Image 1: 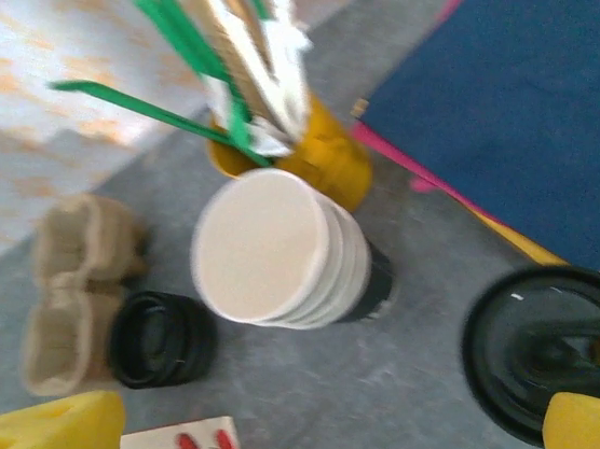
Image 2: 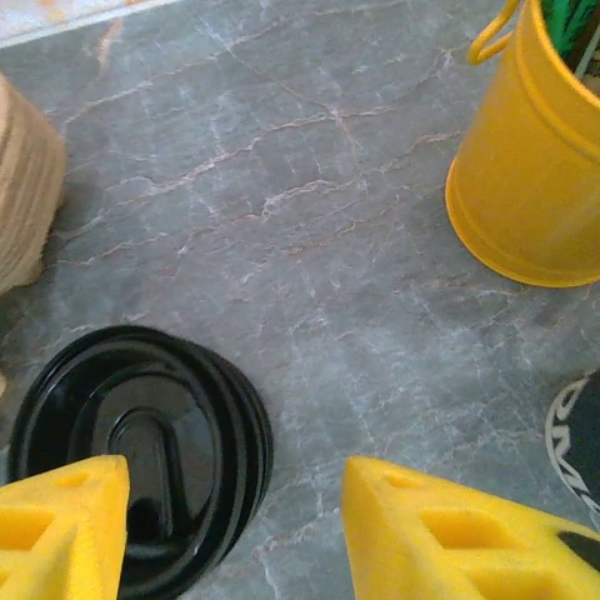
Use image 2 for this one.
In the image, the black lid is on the left.
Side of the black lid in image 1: right.
